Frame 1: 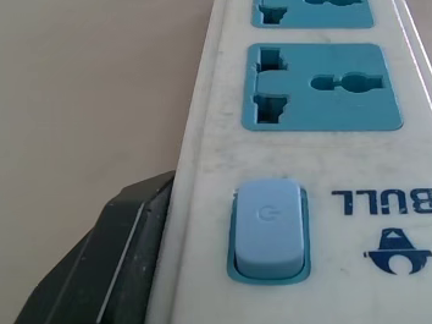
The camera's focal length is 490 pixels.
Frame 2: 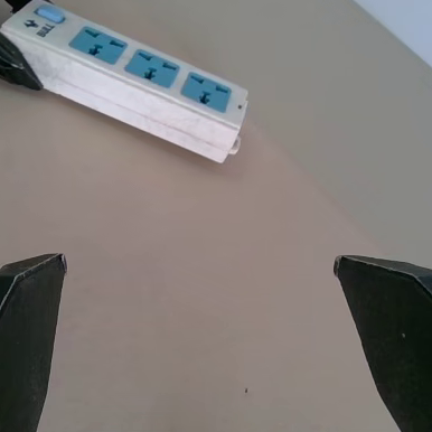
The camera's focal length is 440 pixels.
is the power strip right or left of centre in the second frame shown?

left

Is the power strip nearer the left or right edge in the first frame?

right

